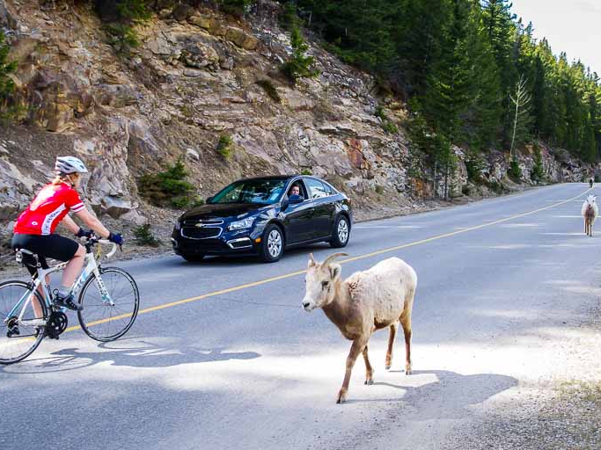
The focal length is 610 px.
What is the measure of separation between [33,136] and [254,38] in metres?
17.0

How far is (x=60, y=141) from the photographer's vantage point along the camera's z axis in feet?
58.4

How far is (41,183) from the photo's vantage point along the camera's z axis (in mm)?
15658

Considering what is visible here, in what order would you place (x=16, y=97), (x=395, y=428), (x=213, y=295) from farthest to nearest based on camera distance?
(x=16, y=97) → (x=213, y=295) → (x=395, y=428)

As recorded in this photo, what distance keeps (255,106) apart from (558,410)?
84.2 feet

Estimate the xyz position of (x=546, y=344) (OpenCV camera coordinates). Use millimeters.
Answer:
(2761, 1350, 6756)

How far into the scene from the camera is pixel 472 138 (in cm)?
5319

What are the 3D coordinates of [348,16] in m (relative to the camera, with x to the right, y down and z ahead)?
(3.19, -13.98, 40.53)

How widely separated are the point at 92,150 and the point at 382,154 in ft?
67.3

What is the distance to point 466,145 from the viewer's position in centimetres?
5323

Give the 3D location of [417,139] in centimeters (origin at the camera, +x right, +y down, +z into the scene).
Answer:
(776, -569, 4003)

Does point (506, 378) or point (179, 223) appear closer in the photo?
point (506, 378)

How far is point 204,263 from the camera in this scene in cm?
1306

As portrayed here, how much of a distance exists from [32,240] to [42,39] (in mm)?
15362

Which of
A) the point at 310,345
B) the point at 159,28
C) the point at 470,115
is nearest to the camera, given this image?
the point at 310,345

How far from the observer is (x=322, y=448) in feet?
13.5

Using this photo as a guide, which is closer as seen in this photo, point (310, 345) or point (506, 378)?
point (506, 378)

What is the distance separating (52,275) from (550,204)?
3443cm

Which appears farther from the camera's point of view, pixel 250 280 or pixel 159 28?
pixel 159 28

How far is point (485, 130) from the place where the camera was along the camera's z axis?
193 ft

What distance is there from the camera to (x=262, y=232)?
12704 millimetres

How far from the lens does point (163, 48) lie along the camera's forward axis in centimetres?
2665

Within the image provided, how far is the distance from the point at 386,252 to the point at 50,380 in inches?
389
